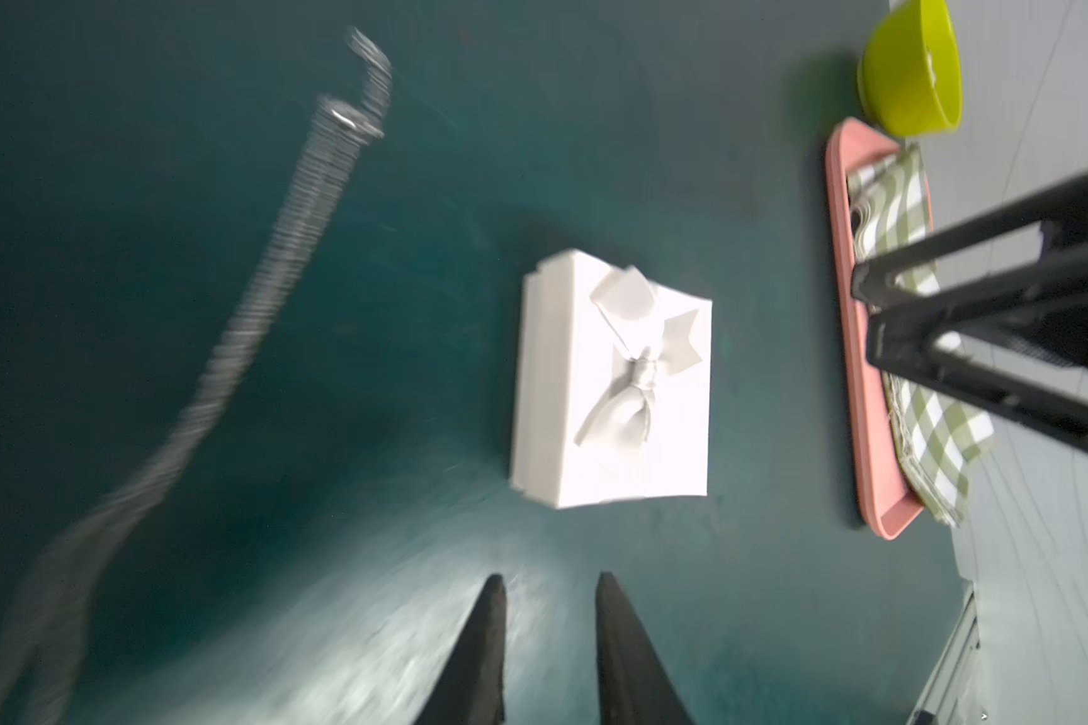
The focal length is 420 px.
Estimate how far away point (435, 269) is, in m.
0.140
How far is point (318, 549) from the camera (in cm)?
11.6
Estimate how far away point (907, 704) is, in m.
0.367
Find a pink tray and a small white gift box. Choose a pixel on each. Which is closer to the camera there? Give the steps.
Pink tray: pixel (892, 505), depth ≈ 35.2 cm
Small white gift box: pixel (611, 433), depth ≈ 13.1 cm
Comparison: 13.1 < 35.2
Closer: small white gift box
